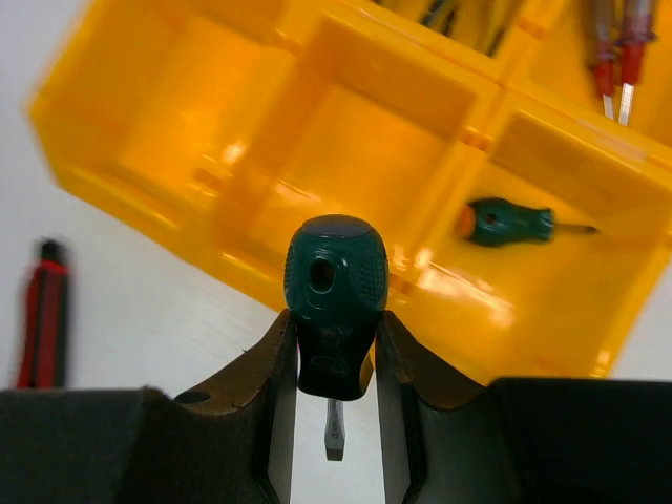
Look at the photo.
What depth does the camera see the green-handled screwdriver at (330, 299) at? approximately 119 mm
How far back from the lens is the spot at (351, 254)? approximately 116 mm
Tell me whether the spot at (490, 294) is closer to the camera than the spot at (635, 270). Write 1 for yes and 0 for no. 0
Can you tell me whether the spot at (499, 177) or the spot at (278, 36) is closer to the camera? the spot at (278, 36)
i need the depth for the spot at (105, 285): approximately 312 mm
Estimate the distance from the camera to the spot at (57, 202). approximately 316 mm
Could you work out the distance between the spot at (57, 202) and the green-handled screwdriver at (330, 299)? approximately 297 mm
